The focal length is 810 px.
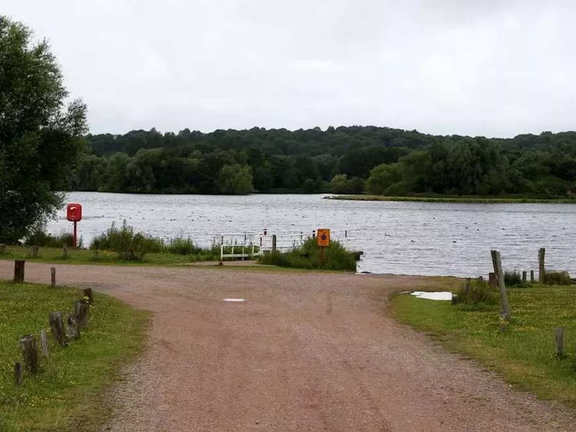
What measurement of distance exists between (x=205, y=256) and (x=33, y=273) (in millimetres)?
10623

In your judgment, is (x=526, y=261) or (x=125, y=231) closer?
(x=125, y=231)

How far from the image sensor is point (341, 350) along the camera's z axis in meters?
15.2

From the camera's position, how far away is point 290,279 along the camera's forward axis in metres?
28.2

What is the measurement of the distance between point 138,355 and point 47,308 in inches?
228

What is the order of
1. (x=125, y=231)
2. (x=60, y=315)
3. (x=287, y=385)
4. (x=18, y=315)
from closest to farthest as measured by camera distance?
(x=287, y=385), (x=60, y=315), (x=18, y=315), (x=125, y=231)

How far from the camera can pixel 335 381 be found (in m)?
12.5

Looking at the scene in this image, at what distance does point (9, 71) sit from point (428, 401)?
3954cm

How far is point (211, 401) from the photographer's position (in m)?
11.1

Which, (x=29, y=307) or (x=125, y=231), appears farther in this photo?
(x=125, y=231)

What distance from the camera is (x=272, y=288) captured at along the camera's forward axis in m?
25.3

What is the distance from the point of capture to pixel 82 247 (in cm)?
4402

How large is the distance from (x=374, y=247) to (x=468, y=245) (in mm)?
8230

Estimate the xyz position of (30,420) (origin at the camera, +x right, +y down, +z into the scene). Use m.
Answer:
(-3.17, 2.52, 9.83)

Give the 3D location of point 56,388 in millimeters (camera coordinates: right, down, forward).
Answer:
(-3352, 2499, 11574)

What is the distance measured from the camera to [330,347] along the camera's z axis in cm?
1556

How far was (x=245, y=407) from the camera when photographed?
35.6ft

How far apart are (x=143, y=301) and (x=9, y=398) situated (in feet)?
36.5

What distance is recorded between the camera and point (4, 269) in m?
29.3

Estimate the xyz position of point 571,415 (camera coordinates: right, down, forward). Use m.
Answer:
(3.74, 2.64, 10.88)

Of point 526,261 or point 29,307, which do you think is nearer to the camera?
point 29,307

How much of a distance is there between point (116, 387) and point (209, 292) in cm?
1207

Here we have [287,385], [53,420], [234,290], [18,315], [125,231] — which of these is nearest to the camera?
[53,420]
